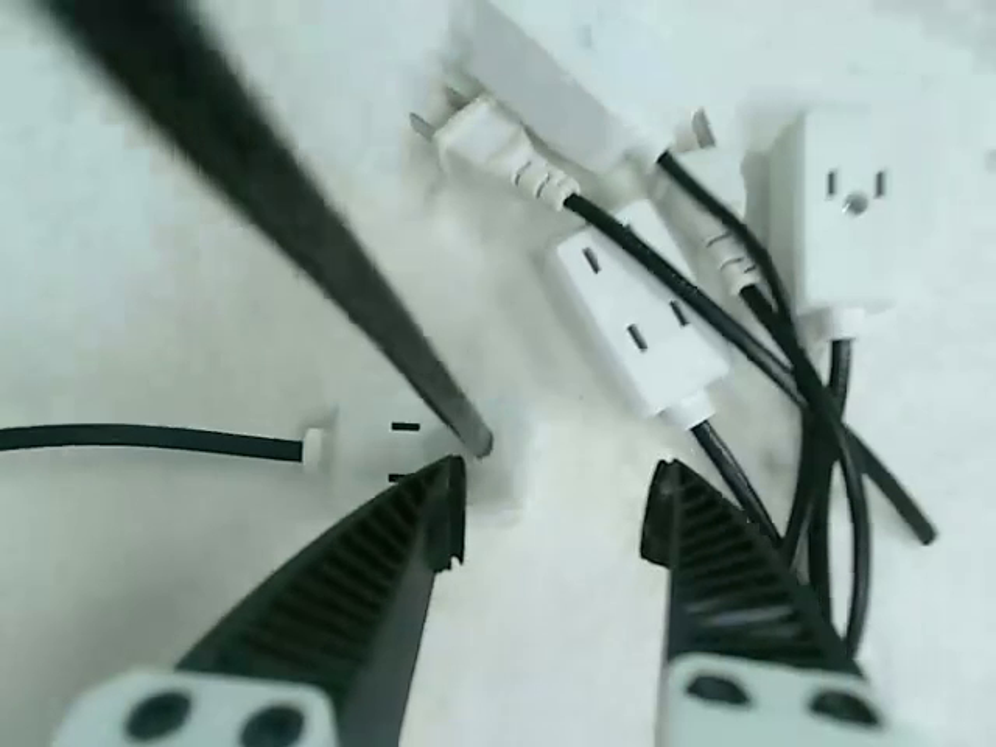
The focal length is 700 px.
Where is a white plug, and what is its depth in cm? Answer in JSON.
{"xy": [838, 190], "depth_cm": 17.2}
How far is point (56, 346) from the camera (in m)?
0.179
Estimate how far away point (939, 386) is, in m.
0.189
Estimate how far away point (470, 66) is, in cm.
17.9
